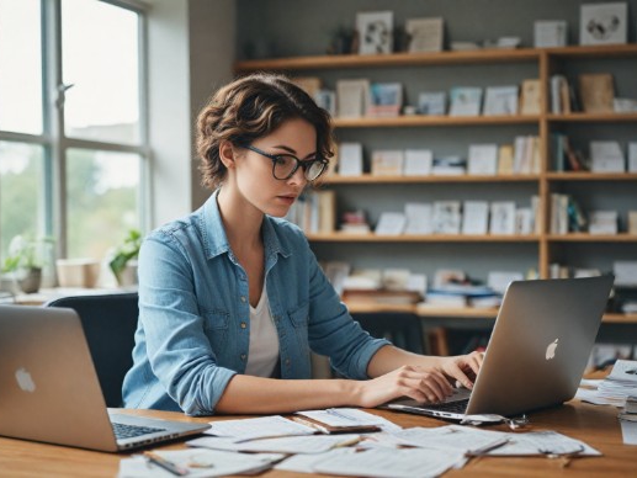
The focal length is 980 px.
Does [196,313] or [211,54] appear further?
[211,54]

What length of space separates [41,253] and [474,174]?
226cm

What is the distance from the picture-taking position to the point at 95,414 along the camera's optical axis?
1.56 meters

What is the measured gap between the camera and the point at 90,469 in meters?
1.47

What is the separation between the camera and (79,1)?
4546mm

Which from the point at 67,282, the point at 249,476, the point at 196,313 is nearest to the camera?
the point at 249,476

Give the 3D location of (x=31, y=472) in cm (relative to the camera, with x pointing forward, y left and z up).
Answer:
(147, 43, -35)

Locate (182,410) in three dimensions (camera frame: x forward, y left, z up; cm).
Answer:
(203, 28, -36)

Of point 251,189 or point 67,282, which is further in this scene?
point 67,282

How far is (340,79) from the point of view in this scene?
220 inches

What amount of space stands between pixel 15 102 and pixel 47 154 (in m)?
0.31

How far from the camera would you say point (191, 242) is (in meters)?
2.10

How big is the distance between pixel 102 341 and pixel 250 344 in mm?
444

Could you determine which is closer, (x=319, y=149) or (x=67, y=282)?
(x=319, y=149)

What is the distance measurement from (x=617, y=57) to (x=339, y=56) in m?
1.46

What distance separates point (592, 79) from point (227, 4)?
204cm

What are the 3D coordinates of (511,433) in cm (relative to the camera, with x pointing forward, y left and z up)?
(172, -34, -34)

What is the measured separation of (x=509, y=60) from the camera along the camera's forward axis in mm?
5275

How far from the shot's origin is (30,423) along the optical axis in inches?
65.4

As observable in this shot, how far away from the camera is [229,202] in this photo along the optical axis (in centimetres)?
221

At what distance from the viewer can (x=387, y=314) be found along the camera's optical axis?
2.97 metres

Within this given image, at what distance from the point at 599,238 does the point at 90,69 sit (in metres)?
2.64

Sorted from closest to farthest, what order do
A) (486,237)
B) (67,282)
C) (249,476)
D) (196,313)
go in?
(249,476) < (196,313) < (67,282) < (486,237)
